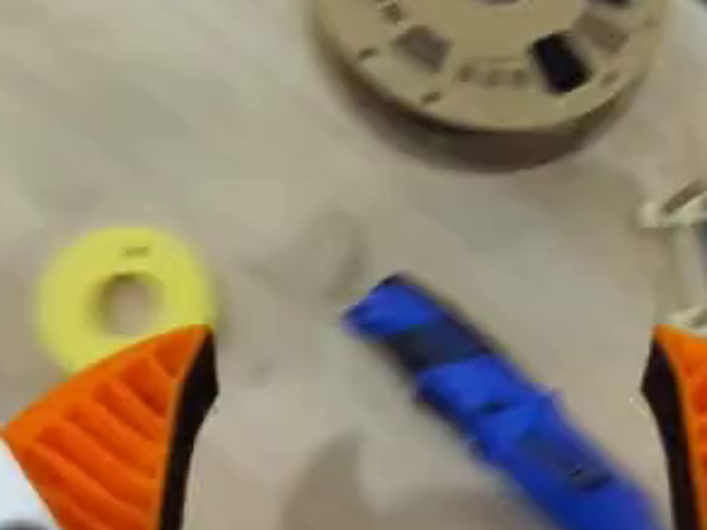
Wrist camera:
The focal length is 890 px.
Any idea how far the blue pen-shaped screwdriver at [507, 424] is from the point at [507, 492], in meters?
They're about 0.054 meters apart.
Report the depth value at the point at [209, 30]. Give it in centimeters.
I'd say 53.5 centimeters.
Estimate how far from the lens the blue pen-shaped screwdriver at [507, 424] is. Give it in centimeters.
44.8 centimeters.
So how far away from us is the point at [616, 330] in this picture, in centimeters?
Roughly 50.5 centimeters.
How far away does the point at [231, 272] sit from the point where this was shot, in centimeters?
50.1 centimeters.
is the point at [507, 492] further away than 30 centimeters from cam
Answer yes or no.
Yes.
